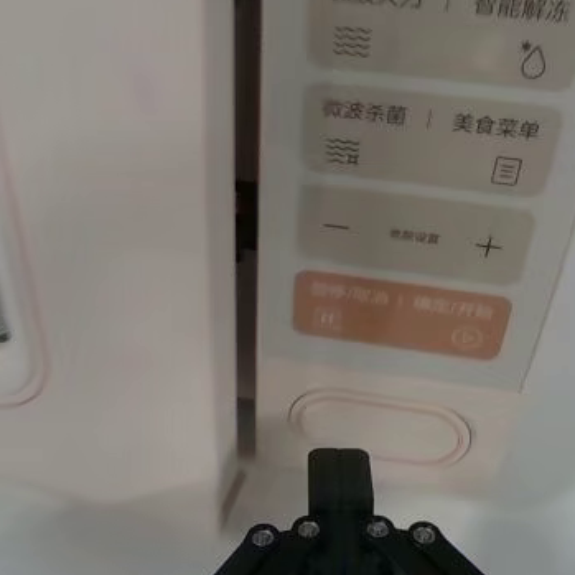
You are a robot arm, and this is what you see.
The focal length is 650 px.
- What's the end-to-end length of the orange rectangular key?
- approximately 5.8 cm
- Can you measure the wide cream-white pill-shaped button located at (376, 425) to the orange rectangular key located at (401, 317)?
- approximately 4.5 cm
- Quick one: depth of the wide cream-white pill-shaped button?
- approximately 20.4 cm
